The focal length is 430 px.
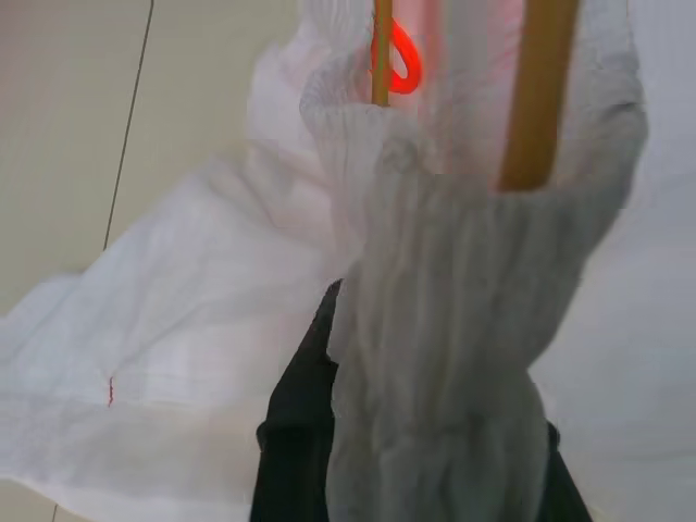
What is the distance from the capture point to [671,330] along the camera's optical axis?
127 mm

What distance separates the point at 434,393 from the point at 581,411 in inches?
3.42

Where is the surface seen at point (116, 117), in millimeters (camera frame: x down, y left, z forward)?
(-90, 143, 262)

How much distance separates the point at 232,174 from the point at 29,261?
158 millimetres

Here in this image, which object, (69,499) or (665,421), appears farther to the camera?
(69,499)

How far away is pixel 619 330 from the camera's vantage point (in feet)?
0.431

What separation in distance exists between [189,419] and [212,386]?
1.7cm

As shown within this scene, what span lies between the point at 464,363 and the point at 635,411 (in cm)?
8.7

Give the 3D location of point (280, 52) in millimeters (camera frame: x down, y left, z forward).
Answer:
(-102, 33, 205)

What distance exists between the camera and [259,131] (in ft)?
0.643

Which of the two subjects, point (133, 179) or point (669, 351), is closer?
point (669, 351)

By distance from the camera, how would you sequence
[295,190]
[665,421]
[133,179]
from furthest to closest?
1. [133,179]
2. [295,190]
3. [665,421]

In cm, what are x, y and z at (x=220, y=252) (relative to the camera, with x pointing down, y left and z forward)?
(-0.5, 5.2, 17.2)

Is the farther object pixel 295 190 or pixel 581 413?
pixel 295 190

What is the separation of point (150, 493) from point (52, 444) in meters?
0.062

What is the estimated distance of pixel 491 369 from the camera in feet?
0.235

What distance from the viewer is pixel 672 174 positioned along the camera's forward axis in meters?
0.137

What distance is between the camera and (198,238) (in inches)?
7.00

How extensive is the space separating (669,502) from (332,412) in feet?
0.373

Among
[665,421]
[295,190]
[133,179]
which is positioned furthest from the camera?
[133,179]

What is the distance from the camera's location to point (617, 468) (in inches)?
4.79

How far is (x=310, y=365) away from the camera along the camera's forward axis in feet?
0.226

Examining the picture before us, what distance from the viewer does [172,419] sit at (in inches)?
6.52
